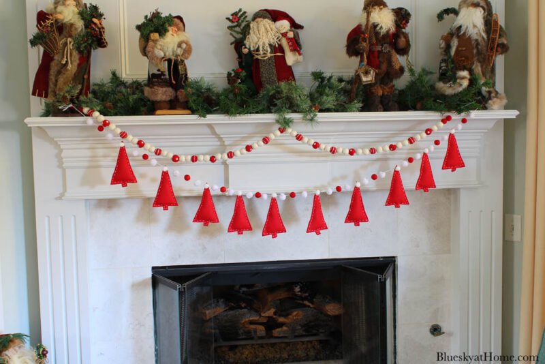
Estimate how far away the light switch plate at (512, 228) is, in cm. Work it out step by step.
Edge pixels: (512, 213), (512, 241)
Real span ≈ 11.9 cm
Apparent span = 241 - 213 = 28 px
Focal length ≈ 410 px
Distance = focal length · real span / apparent span = 410 · 11.9 / 28 = 174.2 cm
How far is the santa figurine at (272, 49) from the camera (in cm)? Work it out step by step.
Edge pixels: (261, 9), (261, 90)
Real span ≈ 30.3 cm
Apparent span = 90 - 9 = 81 px
Distance = focal length · real span / apparent span = 410 · 30.3 / 81 = 153.4 cm
